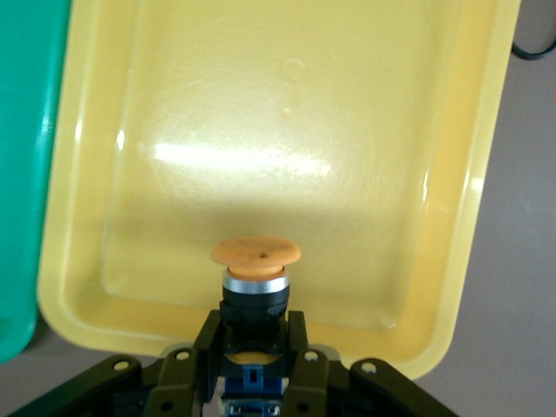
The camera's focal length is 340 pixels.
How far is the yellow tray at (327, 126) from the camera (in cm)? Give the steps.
Real size ~ 26.6 cm
Edge pixels: (54, 153), (481, 190)
Size in pixels = sqrt((481 - 54)**2 + (190 - 153)**2) = 429 px
Distance = focal length * real size / size in pixels = 340 * 26.6 / 429 = 21.1 cm
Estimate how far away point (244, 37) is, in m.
0.226
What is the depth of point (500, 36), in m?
0.211
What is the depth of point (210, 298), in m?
0.234
